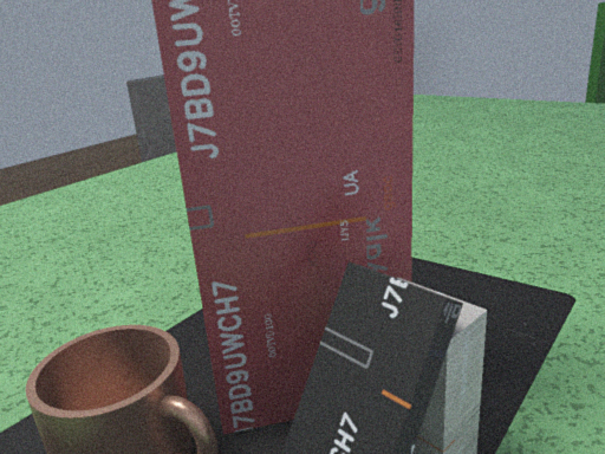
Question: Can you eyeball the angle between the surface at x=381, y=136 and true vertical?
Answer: 0 degrees

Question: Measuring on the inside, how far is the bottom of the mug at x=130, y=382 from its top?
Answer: 6 centimetres

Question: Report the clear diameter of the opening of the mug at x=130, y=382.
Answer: 7 centimetres

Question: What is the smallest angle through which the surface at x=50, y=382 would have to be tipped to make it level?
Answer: 90 degrees

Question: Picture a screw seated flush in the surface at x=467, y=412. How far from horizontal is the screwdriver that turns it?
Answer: 0 degrees

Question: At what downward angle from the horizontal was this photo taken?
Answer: 23 degrees

